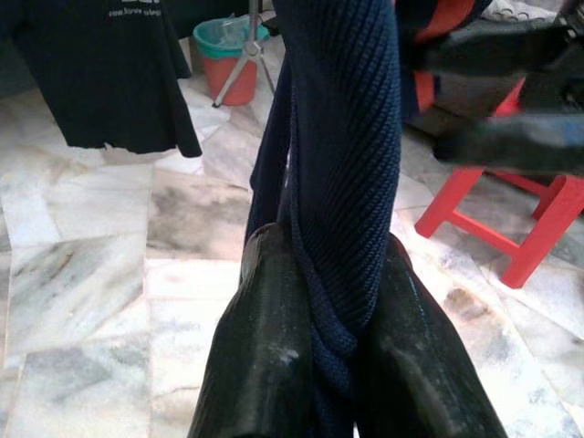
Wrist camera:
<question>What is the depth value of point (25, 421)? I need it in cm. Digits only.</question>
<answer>71.7</answer>
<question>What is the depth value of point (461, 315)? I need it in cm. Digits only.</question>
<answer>95.2</answer>
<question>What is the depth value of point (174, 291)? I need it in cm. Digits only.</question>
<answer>91.3</answer>
